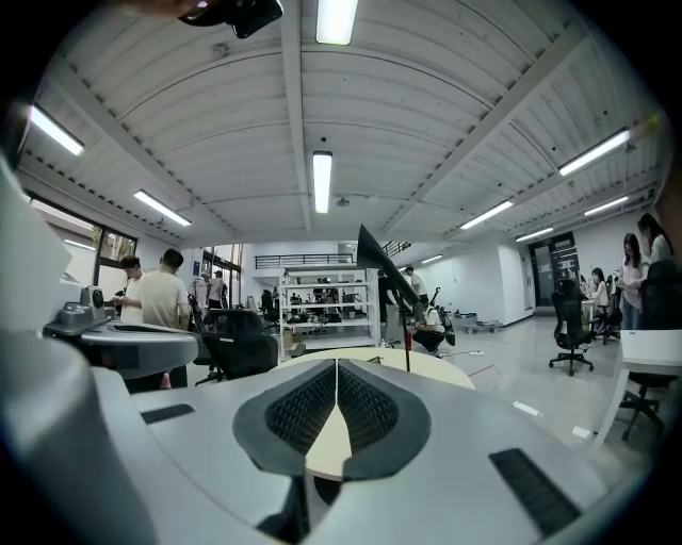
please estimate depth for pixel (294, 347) About 129.6 inches.
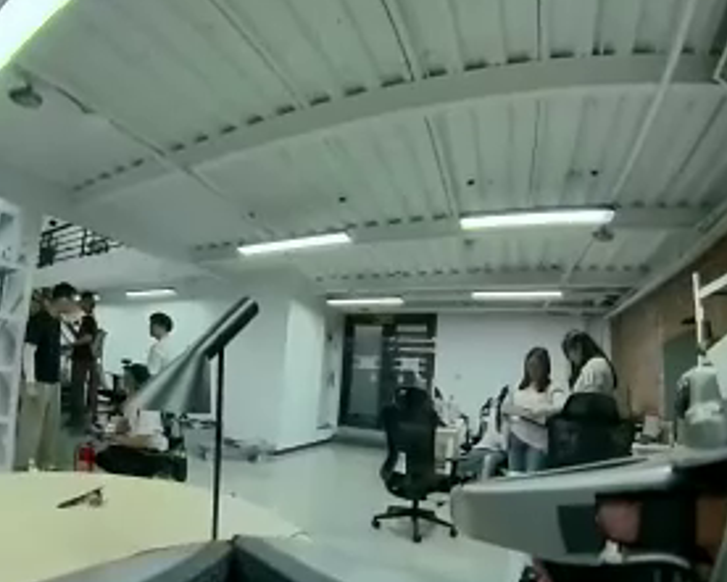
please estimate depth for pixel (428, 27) About 81.8 inches.
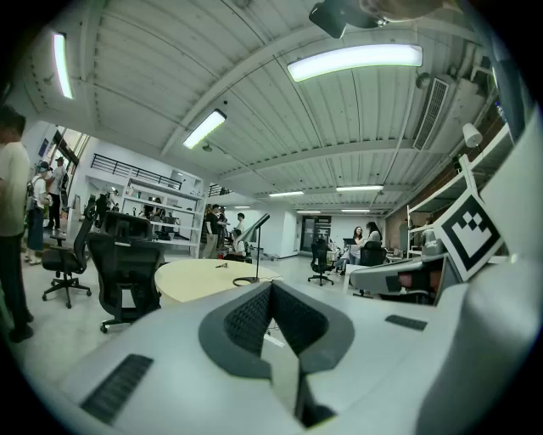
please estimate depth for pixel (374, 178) About 123.0 inches.
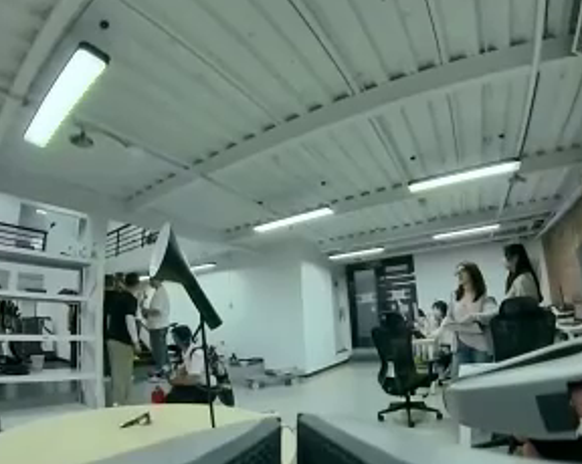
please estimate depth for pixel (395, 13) About 69.5 inches.
